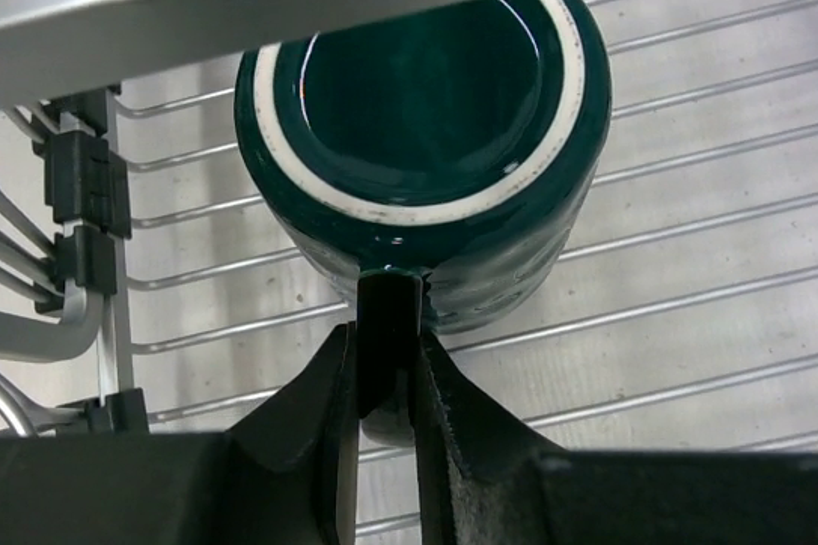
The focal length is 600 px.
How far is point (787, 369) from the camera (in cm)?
21.6
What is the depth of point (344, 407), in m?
0.095
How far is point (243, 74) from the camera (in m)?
0.134
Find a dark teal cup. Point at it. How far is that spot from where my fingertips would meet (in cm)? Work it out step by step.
Where the fingertips would meet: pixel (384, 327), depth ≈ 14.9 cm
Dark teal cup: pixel (424, 157), depth ≈ 12.8 cm
Ahead = object depth - fingertip depth = 12.8 - 14.9 = -2.1 cm
Right of the fingertips ≈ 0.9 cm
Down from the fingertips ≈ -3.9 cm
Straight-line distance = √(ahead² + right² + down²) = √((-2.1)² + 0.9² + (-3.9)²) = 4.5 cm
